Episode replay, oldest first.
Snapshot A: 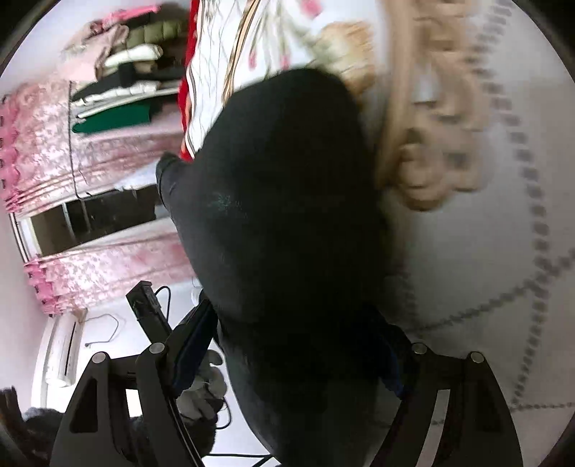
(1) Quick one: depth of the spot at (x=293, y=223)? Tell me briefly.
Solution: Estimated at 7.2cm.
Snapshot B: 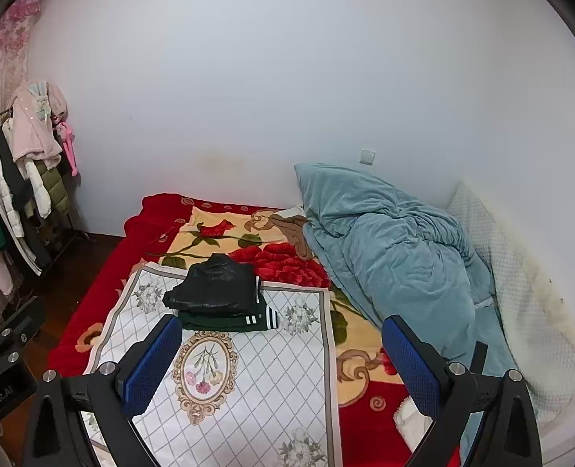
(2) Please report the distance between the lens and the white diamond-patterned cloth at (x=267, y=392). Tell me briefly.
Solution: The camera is 63.6cm from the white diamond-patterned cloth at (x=267, y=392).
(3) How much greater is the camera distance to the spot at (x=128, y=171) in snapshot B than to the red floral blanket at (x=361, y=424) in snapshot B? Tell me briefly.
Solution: It's 79.4cm deeper.
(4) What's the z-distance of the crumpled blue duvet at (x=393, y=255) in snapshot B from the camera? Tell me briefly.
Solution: 91.4cm from the camera.
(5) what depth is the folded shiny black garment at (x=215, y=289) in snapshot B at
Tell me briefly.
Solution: I'd estimate 86.5cm.
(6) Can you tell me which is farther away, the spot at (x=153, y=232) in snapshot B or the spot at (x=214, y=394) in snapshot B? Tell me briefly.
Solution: My answer is the spot at (x=153, y=232) in snapshot B.
